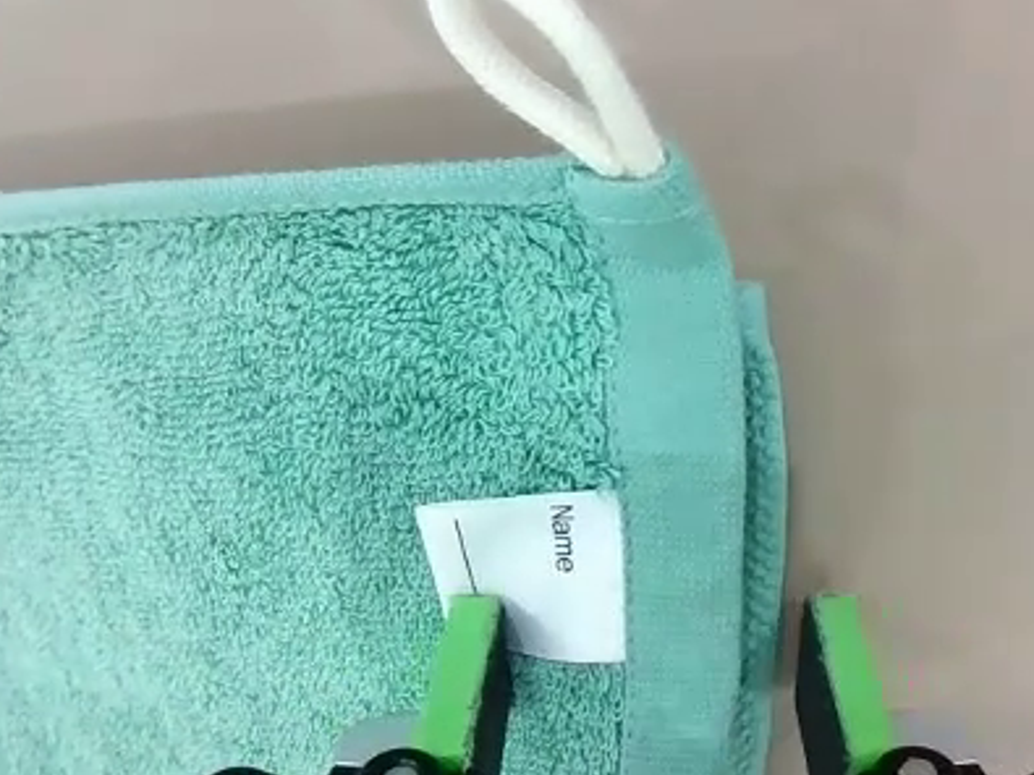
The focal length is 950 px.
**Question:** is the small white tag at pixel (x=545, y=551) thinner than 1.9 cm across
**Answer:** no

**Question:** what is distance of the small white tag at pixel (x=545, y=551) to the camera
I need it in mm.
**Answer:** roughly 143 mm

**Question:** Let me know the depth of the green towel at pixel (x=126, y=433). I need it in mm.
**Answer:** roughly 145 mm

